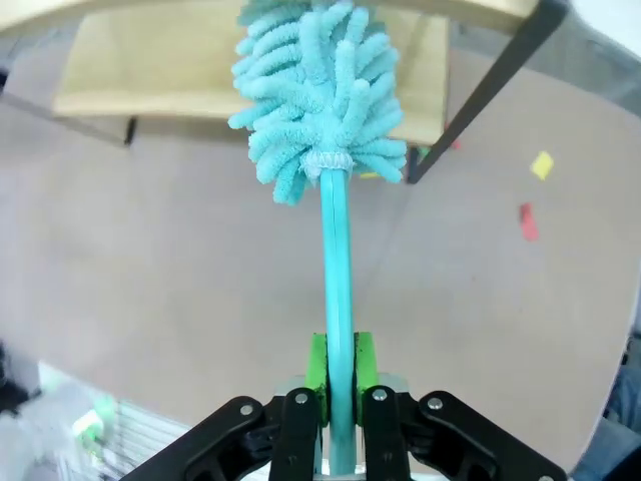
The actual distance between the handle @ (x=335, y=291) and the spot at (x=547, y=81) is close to 49.9 centimetres.
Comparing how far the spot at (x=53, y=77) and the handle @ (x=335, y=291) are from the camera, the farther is the spot at (x=53, y=77).
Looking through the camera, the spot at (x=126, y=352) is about 47.2 centimetres away.
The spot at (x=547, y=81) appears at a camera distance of 40.6 centimetres.
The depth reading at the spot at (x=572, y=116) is 40.5 centimetres.
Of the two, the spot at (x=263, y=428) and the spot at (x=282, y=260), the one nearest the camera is the spot at (x=263, y=428).
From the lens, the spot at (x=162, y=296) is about 46.3 centimetres away.
